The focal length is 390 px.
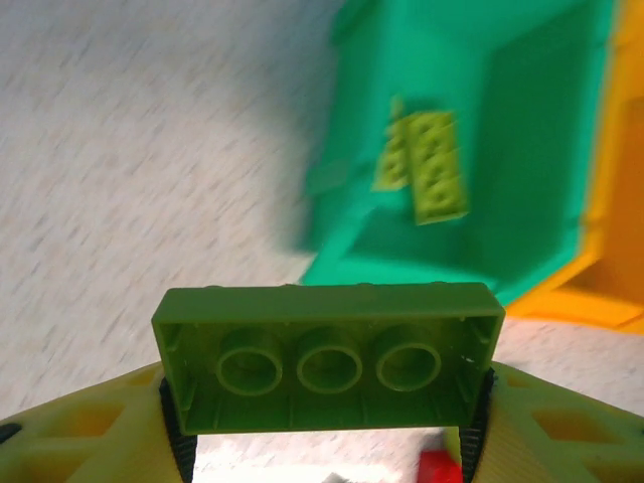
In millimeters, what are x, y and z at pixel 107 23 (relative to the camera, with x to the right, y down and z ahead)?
(-105, -106, 190)

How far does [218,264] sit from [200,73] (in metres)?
0.101

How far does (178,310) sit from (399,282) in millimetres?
143

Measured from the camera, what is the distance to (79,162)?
0.188 meters

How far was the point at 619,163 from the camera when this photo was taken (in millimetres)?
292

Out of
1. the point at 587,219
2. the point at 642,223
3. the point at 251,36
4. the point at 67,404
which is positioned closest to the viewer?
the point at 67,404

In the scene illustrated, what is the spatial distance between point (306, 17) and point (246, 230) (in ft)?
0.413

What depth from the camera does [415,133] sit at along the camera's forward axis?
9.04 inches

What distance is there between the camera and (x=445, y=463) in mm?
244

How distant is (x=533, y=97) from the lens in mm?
215

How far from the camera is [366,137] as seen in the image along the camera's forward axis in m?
0.150

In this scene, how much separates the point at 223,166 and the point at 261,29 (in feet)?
0.257

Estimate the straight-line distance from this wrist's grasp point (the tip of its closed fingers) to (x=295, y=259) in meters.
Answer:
0.134

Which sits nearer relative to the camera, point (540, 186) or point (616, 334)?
point (540, 186)

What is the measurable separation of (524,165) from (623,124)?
14.6 centimetres

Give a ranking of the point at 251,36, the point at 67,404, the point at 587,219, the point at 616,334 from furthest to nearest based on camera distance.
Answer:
the point at 616,334, the point at 251,36, the point at 587,219, the point at 67,404

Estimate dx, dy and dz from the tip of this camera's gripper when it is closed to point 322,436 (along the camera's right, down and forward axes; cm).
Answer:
(-0.1, 8.2, 13.9)

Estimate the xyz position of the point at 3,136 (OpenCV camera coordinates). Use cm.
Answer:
(-14.7, -4.8, 17.8)

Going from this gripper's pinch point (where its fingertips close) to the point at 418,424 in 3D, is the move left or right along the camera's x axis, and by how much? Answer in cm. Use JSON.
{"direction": "right", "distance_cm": 1.9}

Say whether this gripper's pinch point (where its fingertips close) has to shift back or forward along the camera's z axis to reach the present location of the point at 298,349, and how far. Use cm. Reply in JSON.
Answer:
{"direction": "back", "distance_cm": 1.7}

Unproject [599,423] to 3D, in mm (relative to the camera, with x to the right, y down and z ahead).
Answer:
(46, 31, 65)

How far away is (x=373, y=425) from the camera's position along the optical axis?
0.084 meters

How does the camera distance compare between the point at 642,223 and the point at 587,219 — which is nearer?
the point at 587,219

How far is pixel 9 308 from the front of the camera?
181 millimetres

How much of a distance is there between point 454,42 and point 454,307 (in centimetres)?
22.9

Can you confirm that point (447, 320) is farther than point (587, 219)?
No

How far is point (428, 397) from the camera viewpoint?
0.086 m
